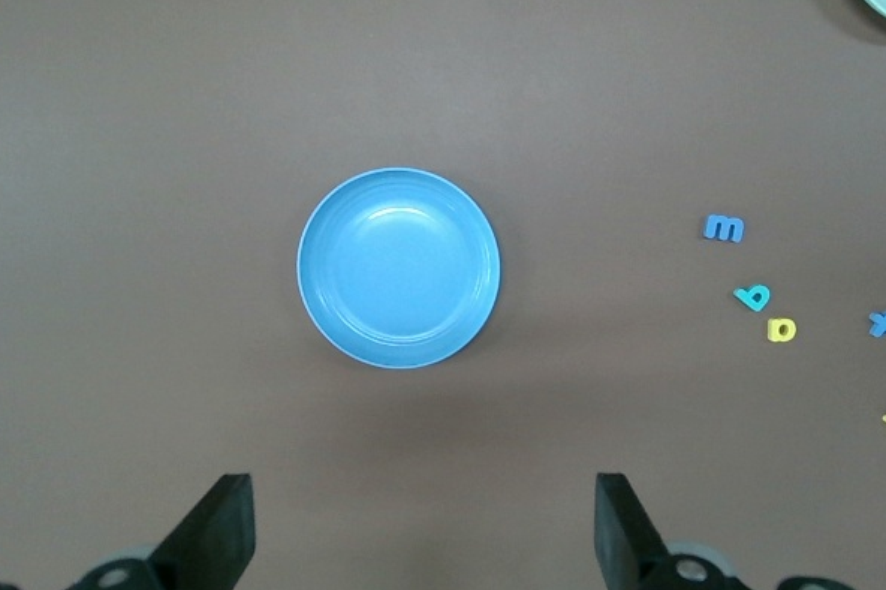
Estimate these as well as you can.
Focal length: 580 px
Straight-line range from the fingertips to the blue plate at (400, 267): 0.428m.
